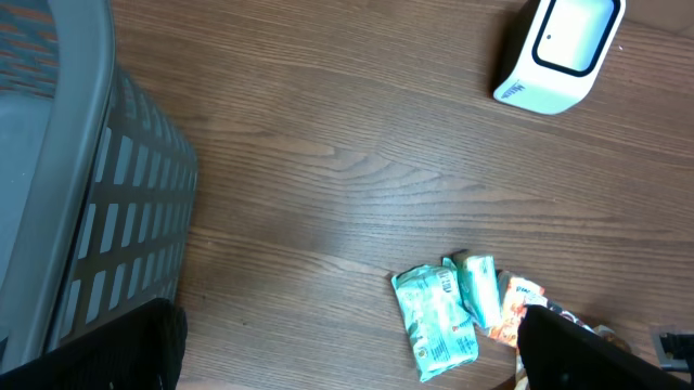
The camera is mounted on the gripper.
Identify whether the grey slatted basket seen at <124, 199> is left or right of the gripper in the image. Answer: The answer is left.
How far forward until the jaws are level with the grey slatted basket seen at <124, 199> (centimetres)? Answer: 10.1 centimetres forward.
